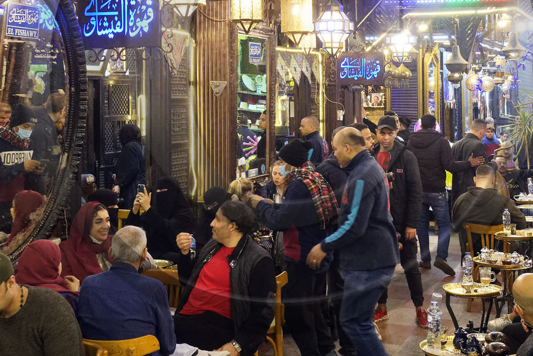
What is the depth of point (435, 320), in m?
4.33
